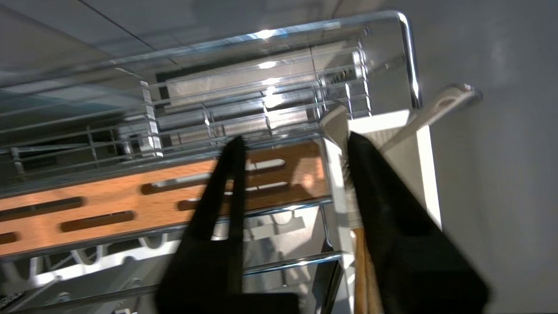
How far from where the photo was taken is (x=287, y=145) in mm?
231

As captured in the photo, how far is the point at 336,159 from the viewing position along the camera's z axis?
0.226 metres

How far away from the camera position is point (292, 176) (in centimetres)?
23.2

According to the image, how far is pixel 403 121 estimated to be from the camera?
0.235 m

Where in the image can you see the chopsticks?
(363, 269)

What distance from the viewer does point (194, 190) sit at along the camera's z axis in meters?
0.234

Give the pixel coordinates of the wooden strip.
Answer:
(115,204)

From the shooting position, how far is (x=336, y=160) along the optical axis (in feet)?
0.742
